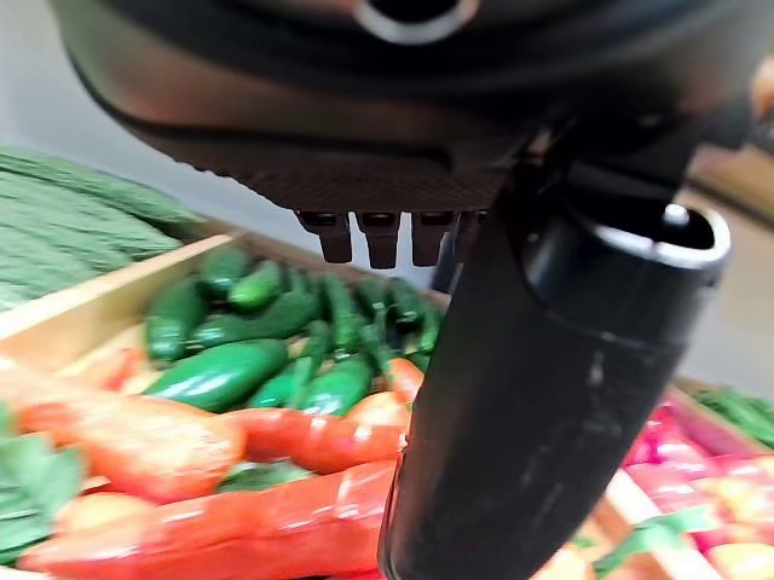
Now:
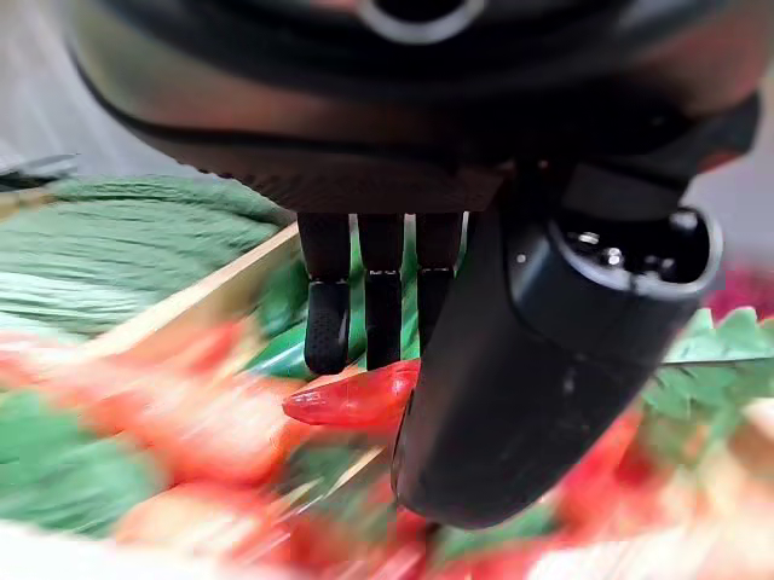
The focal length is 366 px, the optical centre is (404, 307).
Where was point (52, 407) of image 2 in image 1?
out of view
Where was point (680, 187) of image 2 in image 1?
on the gripper
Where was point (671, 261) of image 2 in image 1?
on the gripper
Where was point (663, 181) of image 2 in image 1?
on the gripper
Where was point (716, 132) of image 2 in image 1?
on the gripper
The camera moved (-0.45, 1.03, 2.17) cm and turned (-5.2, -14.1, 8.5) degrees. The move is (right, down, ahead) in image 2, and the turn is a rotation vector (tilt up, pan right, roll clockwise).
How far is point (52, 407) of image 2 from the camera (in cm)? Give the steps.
Match in image 1: out of view, so can't triangulate
Estimated depth ≈ 14.7 cm
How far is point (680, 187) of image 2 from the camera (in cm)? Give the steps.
Match in image 1: it moves with the camera, so can't triangulate
Estimated depth ≈ 5.5 cm
